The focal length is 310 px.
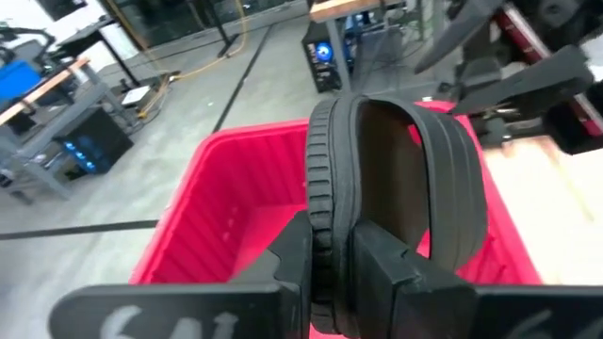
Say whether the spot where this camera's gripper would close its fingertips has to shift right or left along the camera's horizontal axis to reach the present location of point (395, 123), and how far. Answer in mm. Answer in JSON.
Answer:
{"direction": "right", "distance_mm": 33}

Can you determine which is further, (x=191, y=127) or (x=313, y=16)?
(x=191, y=127)

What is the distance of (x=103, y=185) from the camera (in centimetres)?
277.7

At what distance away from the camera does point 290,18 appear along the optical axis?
4.68 m

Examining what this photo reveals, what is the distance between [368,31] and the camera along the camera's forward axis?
2.86m

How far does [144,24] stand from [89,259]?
14.615 feet

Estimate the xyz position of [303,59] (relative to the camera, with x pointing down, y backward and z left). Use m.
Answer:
(-1.277, -3.454, -0.004)

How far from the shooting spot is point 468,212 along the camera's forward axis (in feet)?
0.47

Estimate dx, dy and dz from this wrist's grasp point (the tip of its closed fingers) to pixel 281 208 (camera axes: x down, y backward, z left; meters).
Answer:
(0.060, -0.557, 0.059)

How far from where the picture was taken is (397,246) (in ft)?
0.25

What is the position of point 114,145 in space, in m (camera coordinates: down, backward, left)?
(-0.266, -2.999, 1.874)

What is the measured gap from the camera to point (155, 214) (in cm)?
223.8

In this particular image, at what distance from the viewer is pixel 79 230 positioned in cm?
237.9

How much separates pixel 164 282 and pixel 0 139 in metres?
2.94

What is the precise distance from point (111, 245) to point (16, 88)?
166.7 cm

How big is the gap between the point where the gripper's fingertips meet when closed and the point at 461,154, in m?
0.08

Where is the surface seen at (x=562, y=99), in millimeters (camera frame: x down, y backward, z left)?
(-49, -204, -176)

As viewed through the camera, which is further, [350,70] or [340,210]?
[350,70]

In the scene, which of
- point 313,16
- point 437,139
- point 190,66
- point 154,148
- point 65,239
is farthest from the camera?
point 190,66

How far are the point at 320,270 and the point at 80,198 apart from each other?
3331 millimetres

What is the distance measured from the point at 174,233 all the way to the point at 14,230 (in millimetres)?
3264

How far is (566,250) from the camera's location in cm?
46.6

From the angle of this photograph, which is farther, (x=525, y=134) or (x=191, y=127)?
(x=191, y=127)

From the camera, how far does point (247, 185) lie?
634 millimetres

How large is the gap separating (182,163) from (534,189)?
8.377 feet

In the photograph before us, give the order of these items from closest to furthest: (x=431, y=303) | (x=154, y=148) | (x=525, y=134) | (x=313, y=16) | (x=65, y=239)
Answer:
(x=431, y=303) < (x=525, y=134) < (x=313, y=16) < (x=65, y=239) < (x=154, y=148)

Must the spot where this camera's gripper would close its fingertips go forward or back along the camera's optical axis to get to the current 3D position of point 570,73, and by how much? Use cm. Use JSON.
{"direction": "forward", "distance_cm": 7.8}
